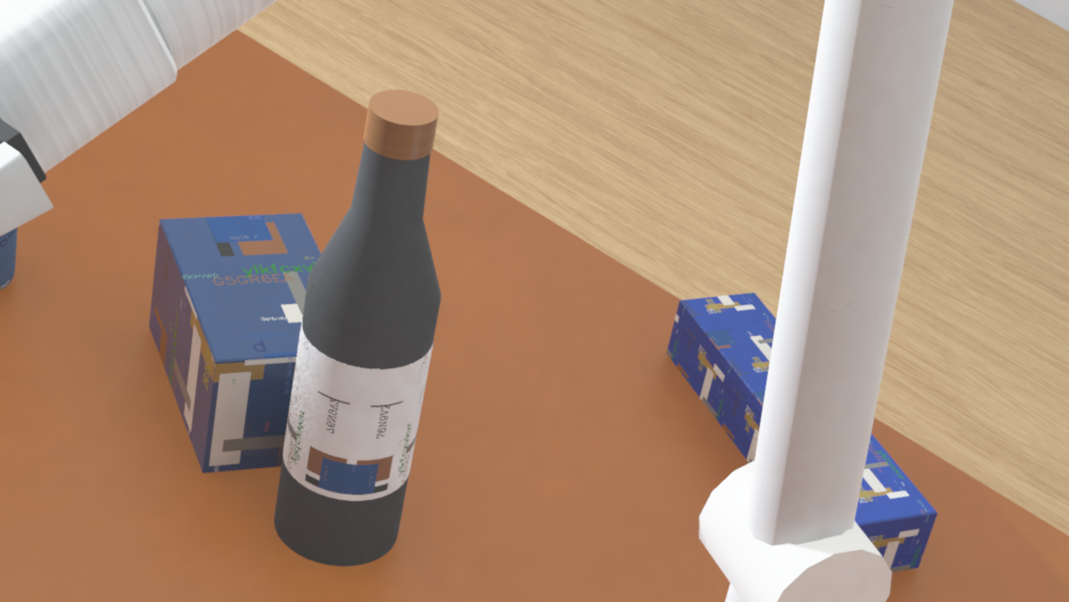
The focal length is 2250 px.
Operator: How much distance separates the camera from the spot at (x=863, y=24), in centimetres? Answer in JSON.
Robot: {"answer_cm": 77.1}
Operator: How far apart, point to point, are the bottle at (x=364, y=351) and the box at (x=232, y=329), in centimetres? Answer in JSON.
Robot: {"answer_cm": 11.6}
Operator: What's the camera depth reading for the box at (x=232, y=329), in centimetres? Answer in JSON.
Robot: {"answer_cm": 108.0}
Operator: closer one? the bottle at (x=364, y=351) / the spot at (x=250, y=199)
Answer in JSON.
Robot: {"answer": "bottle at (x=364, y=351)"}
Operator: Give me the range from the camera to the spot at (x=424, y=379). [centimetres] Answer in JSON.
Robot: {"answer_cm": 102.2}
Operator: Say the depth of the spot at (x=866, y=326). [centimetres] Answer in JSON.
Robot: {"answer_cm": 84.6}
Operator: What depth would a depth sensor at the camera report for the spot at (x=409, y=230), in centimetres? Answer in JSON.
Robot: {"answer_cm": 97.4}
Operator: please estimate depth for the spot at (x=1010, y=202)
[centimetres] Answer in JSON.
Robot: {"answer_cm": 311.9}
